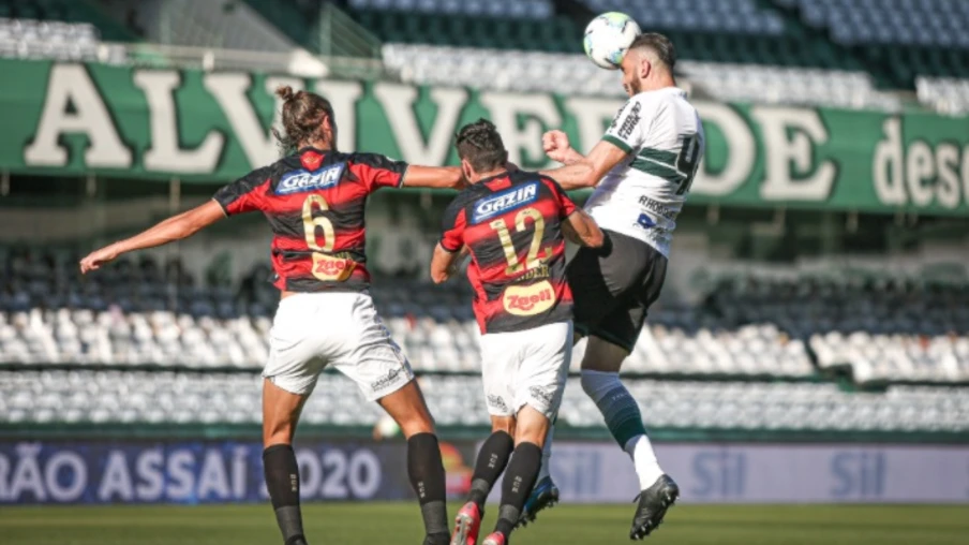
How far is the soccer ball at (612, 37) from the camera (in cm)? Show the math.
Endpoints: (625, 13), (594, 63)
Physical size: about 28.9 cm
Apparent size = sqrt((625 - 594)^2 + (63 - 13)^2) = 59 px
Focal length: about 3410 px
Depth = focal length * physical size / apparent size = 3410 * 28.9 / 59 = 1670.3 cm
